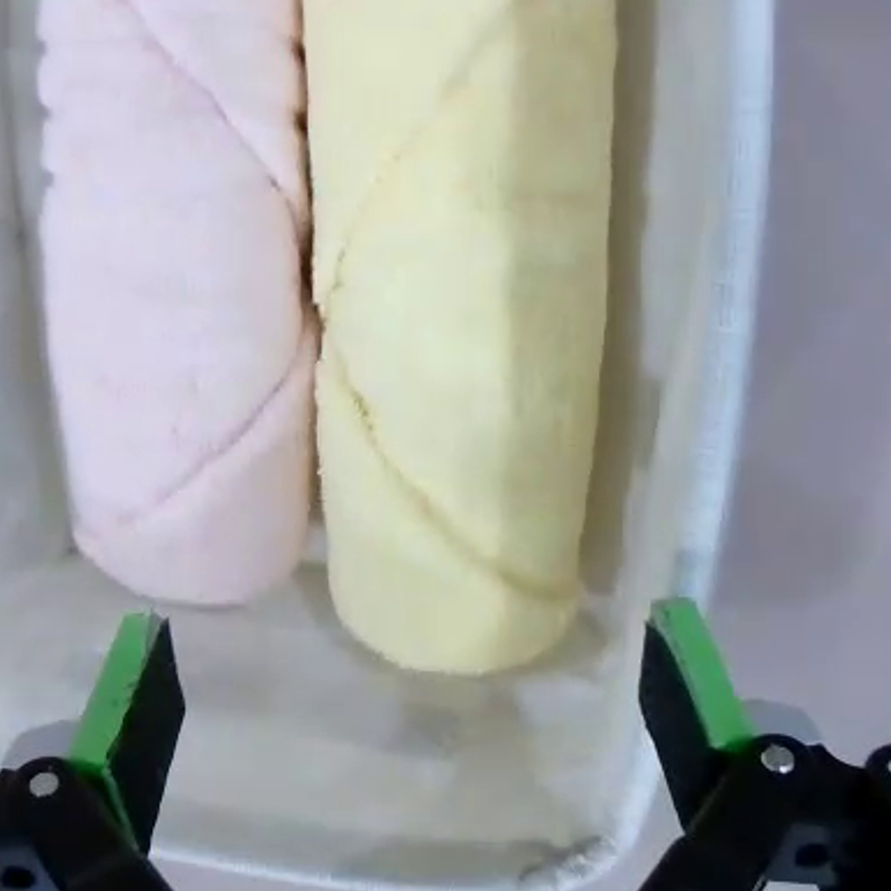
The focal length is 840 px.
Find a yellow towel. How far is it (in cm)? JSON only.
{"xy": [457, 267], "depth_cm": 19.4}
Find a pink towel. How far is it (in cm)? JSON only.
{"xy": [181, 246], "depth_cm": 20.9}
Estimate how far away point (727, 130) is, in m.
0.117
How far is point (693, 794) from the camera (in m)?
0.105
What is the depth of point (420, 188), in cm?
19.0
